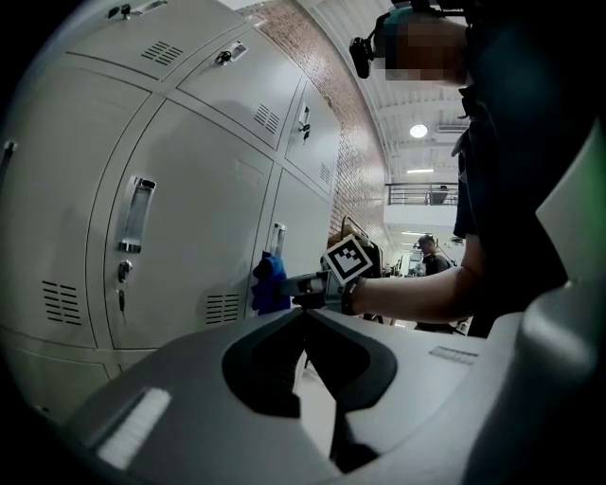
The cloth at (270, 282) is at a depth of 0.259 m.
The camera sees point (297, 116) at a depth of 0.370 m.
Taking depth into account, point (284, 247) and the cloth at (270, 282) are 0.133 m apart.
For point (325, 278) versus point (322, 188), closer to the camera is point (325, 278).
Between point (435, 224) and point (346, 166), the greater distance from the camera belongs to point (435, 224).
The distance from the camera to point (284, 247) comes out to 0.377 m.
Point (431, 207) sits 3.393 m from the camera.
The segment joining point (322, 188) and point (346, 166) has a length of 1.550 m.
